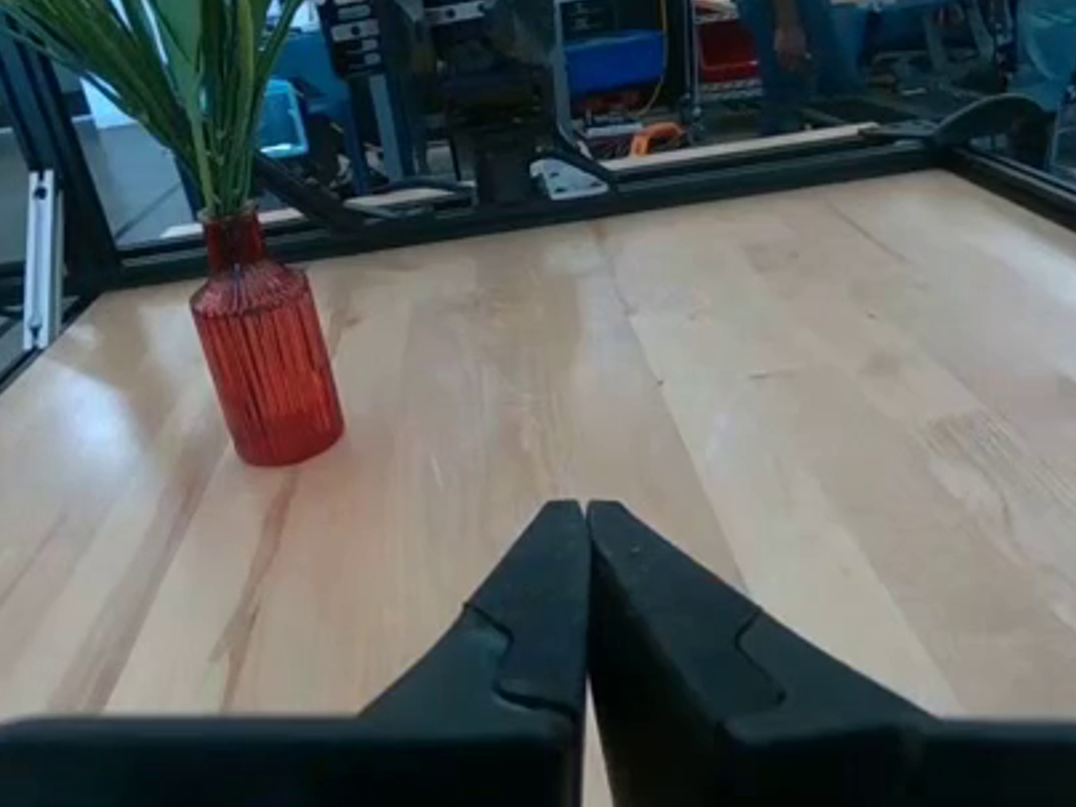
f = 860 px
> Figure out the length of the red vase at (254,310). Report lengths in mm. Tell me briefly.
The estimated length of the red vase at (254,310) is 126 millimeters.
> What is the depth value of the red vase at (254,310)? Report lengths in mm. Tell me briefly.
Relative to the camera, the red vase at (254,310) sits at a depth of 405 millimeters.
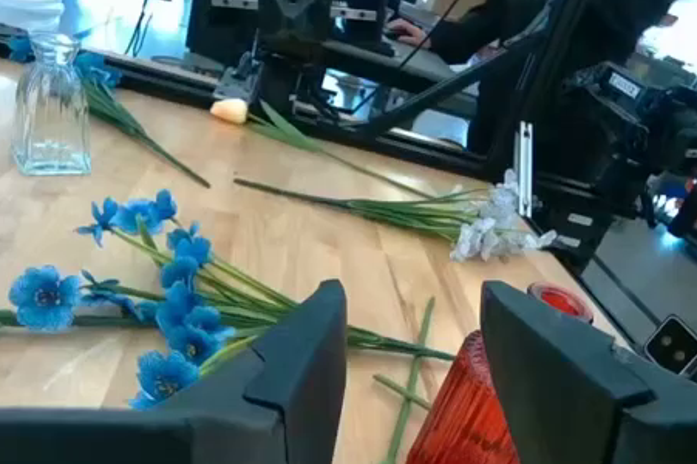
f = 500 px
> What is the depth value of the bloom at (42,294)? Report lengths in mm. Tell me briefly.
Relative to the camera, the bloom at (42,294) sits at a depth of 270 millimeters.
